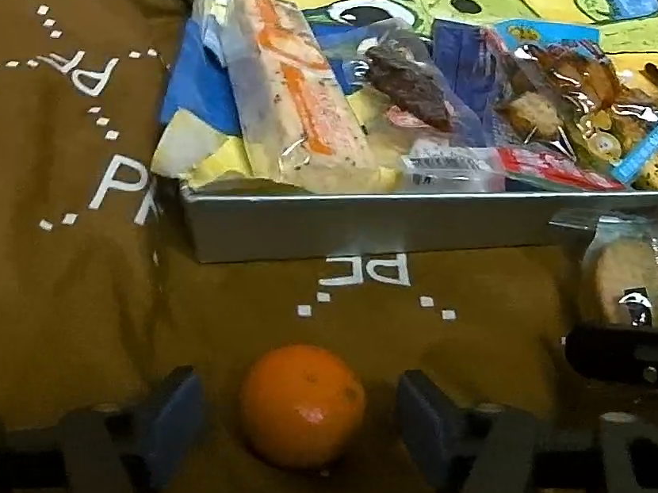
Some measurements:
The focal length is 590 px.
1. To carry the cake over to the small orange near 303,416, should the arm head toward the right side of the frame?
no
2. Splitting the photo down the middle, which half would be safe to throw away if the cake is needed, right or left?
left
